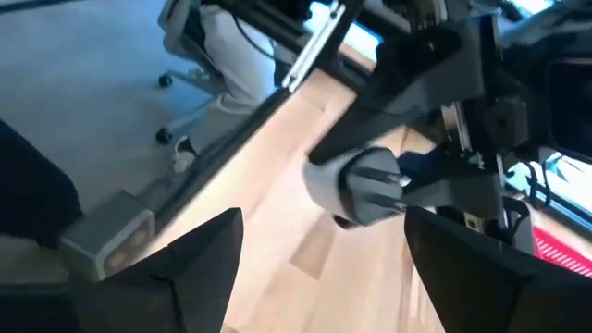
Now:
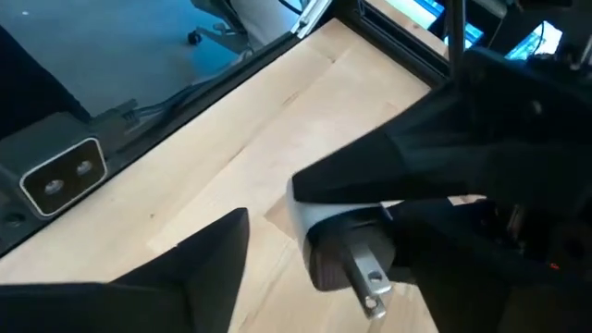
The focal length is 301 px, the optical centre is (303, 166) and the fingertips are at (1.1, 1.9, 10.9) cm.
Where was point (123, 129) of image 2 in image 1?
[163, 195]
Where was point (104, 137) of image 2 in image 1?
[151, 206]
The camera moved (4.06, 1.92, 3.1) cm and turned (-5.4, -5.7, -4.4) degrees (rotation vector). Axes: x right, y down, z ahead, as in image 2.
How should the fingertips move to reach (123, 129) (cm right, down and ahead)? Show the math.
In image 1: (163, 195)
Lens distortion: small
Without the rotation = (163, 195) rotated by (5.4, 5.7, 4.4) degrees = (198, 157)
Disparity in x = 198 - 123 = 75 px
Pixels from centre = 198 - 303 = -105 px
Depth = (focal length * move right - pixels from centre * move ahead) / disparity = (301 * 4.06 - (-105) * 3.1) / 75 = (1222.06 - (-325.5)) / 75 = 1547.56 / 75 = 20.6 cm
Right of the camera = (x - centre x) * depth / focal length = (123 - 303) * 20.6 / 301 = -12.3 cm
Down from the camera = (y - centre y) * depth / focal length = (129 - 166) * 20.6 / 301 = -2.5 cm
From the fingertips = (right, down, depth) - fingertips = (-12.3, -2.5, 20.6) - (1.1, 1.9, 10.9) = (-13.4, -4.4, 9.7) cm
Between the fingers? no
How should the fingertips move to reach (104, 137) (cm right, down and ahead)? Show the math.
In image 1: (151, 206)
Lens distortion: small
Without the rotation = (151, 206) rotated by (5.4, 5.7, 4.4) degrees = (186, 166)
Disparity in x = 186 - 104 = 82 px
Pixels from centre = 186 - 303 = -117 px
Depth = (focal length * move right - pixels from centre * move ahead) / disparity = (301 * 4.06 - (-117) * 3.1) / 82 = (1222.06 - (-362.7)) / 82 = 1584.76 / 82 = 19.3 cm
Right of the camera ≈ -13.0 cm
Down from the camera ≈ -1.9 cm
From the fingertips = (right, down, depth) - fingertips = (-13.0, -1.9, 19.3) - (1.1, 1.9, 10.9) = (-14.1, -3.8, 8.4) cm
Between the fingers? no
